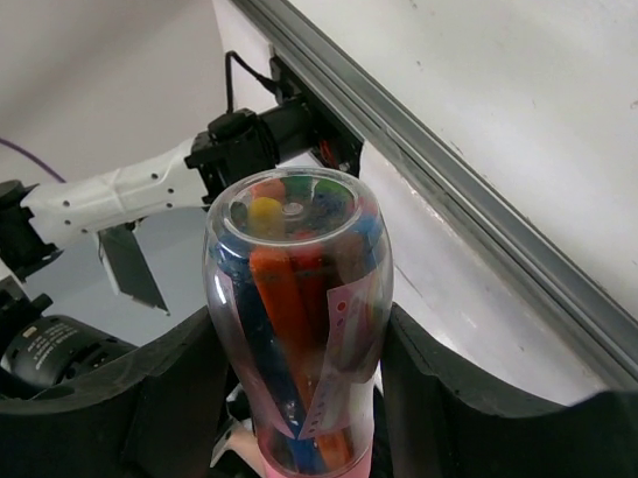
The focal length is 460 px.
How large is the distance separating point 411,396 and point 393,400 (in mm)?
24

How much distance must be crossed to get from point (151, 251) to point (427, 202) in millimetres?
1464

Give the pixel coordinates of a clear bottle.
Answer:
(295, 323)

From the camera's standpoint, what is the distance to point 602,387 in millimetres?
305

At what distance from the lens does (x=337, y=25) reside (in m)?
0.415

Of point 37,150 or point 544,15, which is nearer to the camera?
point 544,15

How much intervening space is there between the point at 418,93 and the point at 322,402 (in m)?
0.290

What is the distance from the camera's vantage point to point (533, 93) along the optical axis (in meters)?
0.256

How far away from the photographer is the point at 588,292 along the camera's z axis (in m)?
0.286

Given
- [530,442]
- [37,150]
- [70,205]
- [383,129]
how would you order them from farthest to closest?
[37,150] > [70,205] > [383,129] > [530,442]

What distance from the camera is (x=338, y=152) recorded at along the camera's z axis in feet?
1.690

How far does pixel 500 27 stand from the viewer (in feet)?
0.838

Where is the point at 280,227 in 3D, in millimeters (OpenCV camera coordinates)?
(-9, -3, 108)

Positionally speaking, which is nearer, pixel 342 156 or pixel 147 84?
pixel 342 156

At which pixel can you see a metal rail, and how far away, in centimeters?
(441, 171), 37.7 centimeters

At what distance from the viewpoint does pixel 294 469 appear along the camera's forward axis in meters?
0.144

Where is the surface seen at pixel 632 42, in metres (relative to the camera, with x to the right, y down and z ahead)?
(0.136, -0.085, 0.197)

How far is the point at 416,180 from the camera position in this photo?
41.7 centimetres

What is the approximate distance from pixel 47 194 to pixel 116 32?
11.53 inches
